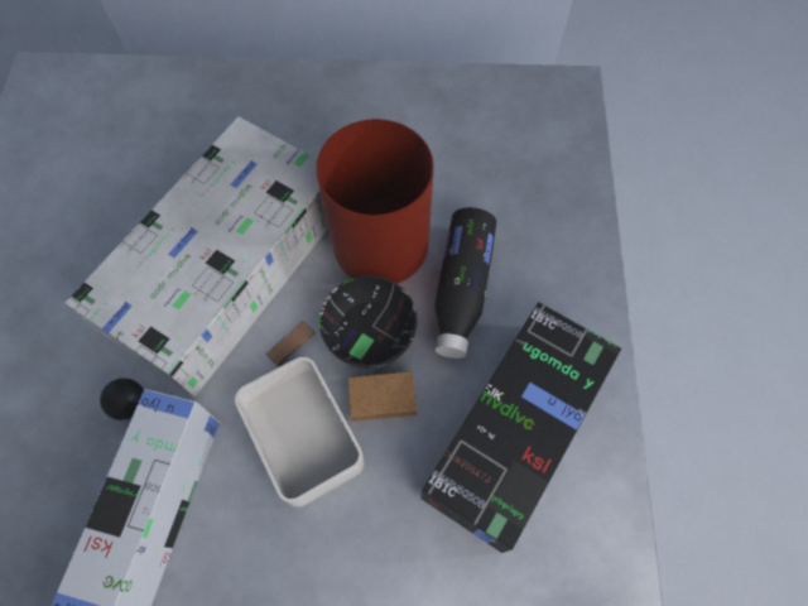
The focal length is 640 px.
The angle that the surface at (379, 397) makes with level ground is 0 degrees.
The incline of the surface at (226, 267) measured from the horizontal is 0 degrees.
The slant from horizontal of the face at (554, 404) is 0 degrees.
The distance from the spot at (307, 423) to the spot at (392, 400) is 8.5 cm.
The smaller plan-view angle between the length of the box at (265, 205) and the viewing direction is 33 degrees.
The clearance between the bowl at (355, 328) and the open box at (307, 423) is 1.9 cm.
